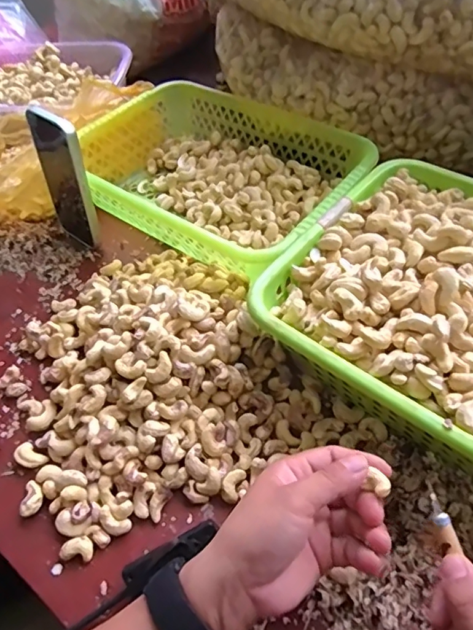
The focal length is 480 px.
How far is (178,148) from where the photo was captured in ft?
2.17

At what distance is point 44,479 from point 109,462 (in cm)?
5.7

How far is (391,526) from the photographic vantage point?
1.153 ft

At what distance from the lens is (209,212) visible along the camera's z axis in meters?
0.57

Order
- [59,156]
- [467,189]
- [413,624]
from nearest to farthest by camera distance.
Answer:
[413,624]
[467,189]
[59,156]

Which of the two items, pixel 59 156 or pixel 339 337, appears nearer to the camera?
pixel 339 337

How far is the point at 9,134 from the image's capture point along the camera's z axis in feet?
2.16

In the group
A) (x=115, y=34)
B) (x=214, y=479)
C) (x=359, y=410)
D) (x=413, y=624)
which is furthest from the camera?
(x=115, y=34)

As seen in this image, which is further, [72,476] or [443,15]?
[443,15]

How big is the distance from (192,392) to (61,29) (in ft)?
2.43

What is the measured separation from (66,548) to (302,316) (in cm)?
25.2

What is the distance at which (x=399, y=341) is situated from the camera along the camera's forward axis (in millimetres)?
350

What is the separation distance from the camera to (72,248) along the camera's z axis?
58.0 cm

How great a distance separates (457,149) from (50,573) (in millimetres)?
610

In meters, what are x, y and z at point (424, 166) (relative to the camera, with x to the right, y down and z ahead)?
(0.190, -0.151, 0.485)

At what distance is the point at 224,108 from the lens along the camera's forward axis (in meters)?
0.65

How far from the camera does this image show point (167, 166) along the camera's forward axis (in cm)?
66.9

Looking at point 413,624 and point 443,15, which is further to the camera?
point 443,15

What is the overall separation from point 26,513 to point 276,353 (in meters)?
0.24

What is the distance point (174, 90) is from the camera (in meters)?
0.67

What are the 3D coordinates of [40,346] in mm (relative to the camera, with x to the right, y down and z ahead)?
(-196, 32, 480)

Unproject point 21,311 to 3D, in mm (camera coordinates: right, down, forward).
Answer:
(-238, -4, 530)

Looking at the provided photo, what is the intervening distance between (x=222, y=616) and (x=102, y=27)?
0.87 m
